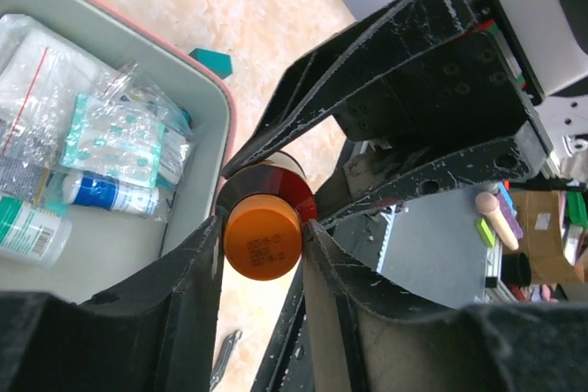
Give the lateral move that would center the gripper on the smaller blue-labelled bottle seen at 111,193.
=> Roughly 13.3cm left.
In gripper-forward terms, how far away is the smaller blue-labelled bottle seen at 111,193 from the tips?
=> Roughly 12.9cm.
